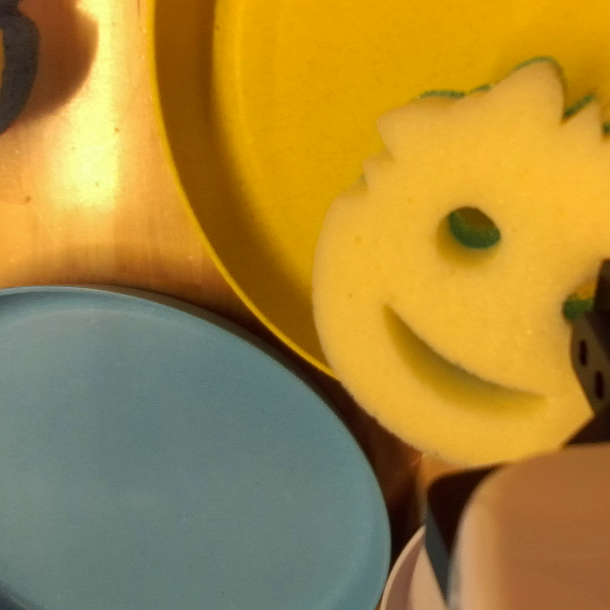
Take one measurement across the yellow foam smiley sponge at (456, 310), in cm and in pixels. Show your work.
Real size ≈ 9.4 cm
Endpoints: (383, 425), (592, 99)
Apparent size = √((592 − 383)² + (425 − 99)²) = 387 px
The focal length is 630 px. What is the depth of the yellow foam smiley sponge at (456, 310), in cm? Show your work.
Depth = focal length × real size / apparent size = 630 × 9.4 / 387 = 15.3 cm
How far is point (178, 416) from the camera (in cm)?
28.8
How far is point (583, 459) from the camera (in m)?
0.077
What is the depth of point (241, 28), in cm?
21.1
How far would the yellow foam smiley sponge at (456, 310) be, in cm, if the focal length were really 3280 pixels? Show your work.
Depth = focal length × real size / apparent size = 3280 × 9.4 / 387 = 79.7 cm
